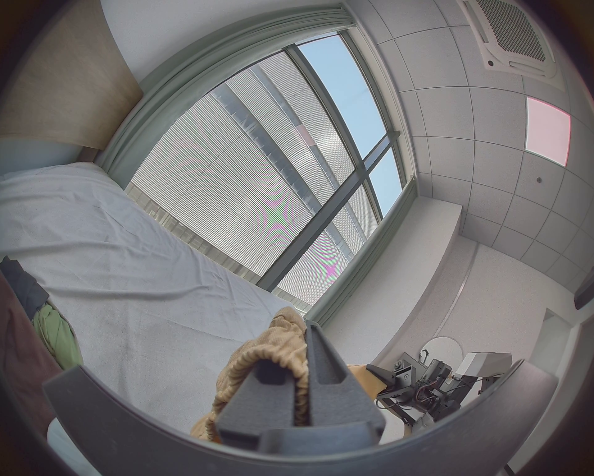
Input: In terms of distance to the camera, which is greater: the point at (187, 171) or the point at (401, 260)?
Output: Farther: the point at (401, 260)
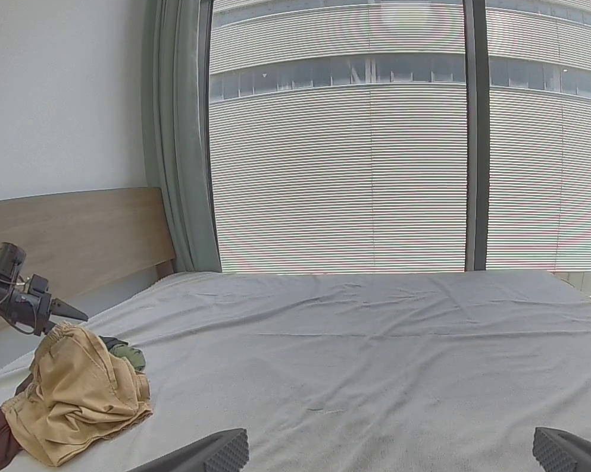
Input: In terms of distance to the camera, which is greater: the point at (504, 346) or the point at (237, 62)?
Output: Farther: the point at (237, 62)
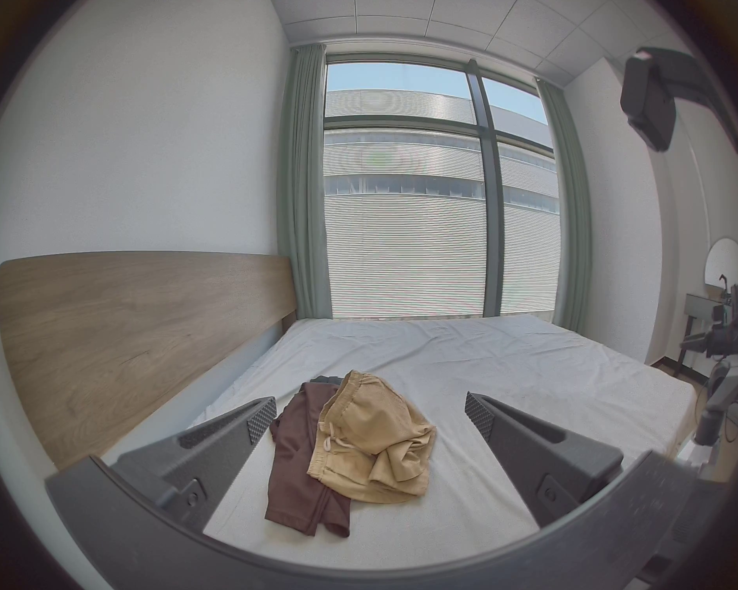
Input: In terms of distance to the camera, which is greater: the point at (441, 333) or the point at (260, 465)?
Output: Farther: the point at (441, 333)
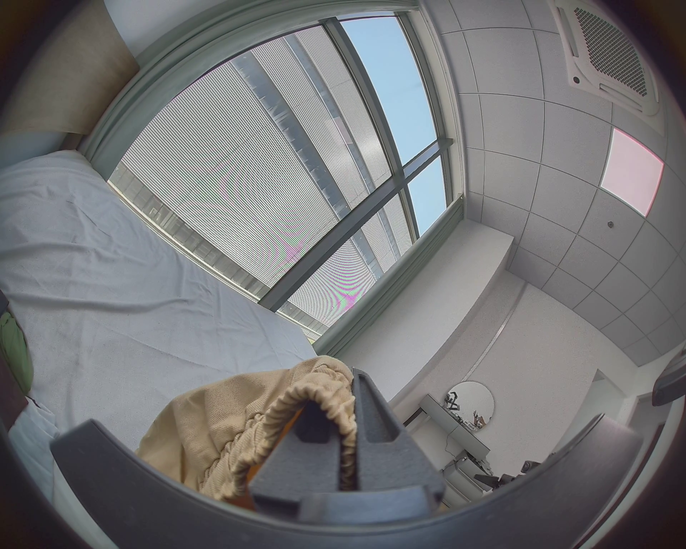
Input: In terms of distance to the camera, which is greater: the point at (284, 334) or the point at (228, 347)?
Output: Farther: the point at (284, 334)
